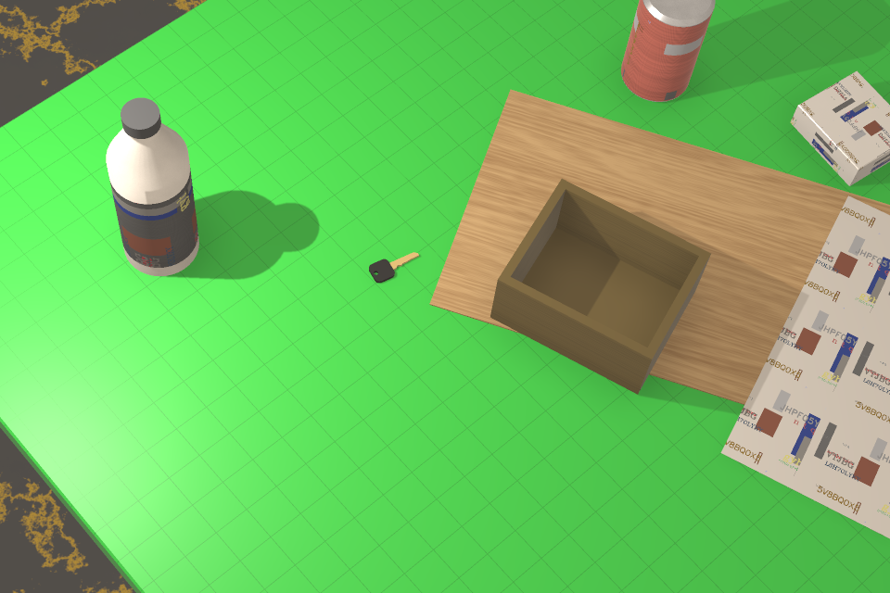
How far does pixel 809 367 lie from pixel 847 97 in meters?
0.277

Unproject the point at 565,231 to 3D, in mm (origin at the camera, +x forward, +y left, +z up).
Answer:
(1455, -108, 59)

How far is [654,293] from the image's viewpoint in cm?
143.2

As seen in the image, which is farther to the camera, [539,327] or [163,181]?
[539,327]

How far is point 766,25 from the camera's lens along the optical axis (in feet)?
5.223

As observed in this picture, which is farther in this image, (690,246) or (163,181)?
(690,246)

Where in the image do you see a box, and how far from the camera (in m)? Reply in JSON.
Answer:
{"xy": [847, 127], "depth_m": 1.503}

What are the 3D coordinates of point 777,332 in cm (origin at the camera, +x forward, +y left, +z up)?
(142.6, -29.2, -3.1)

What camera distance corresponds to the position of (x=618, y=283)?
1435mm

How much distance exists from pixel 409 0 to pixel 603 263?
1.113 feet

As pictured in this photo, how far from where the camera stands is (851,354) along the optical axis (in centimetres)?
142.0

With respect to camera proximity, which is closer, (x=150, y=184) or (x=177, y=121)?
(x=150, y=184)

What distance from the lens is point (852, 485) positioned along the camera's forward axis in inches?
53.54

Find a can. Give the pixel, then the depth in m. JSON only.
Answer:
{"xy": [665, 46], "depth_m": 1.461}

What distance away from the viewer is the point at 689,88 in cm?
154.8

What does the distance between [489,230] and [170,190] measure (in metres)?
0.303

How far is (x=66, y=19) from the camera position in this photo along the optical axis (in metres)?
2.647

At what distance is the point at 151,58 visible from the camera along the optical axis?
4.992 feet

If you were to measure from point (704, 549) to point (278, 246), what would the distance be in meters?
0.451
